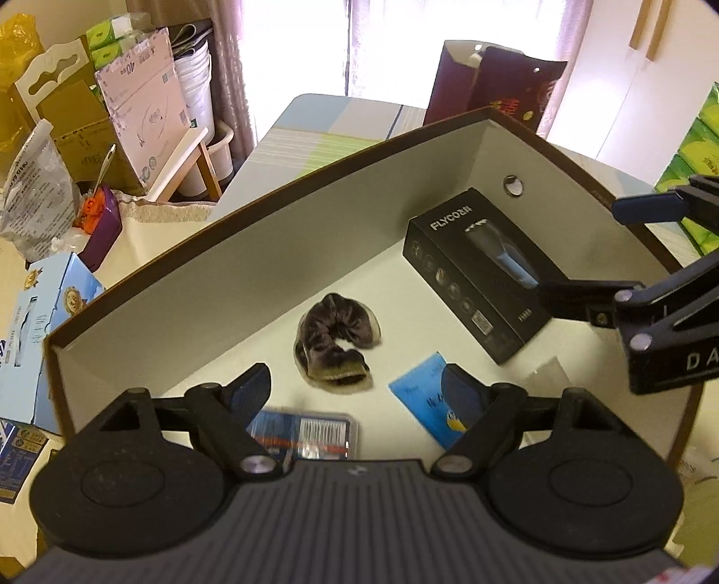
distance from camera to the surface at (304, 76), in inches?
43.5
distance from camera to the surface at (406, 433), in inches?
7.9
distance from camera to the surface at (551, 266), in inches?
8.9
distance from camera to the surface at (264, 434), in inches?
6.8
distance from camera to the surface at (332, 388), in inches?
8.6
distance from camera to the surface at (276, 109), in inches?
48.7
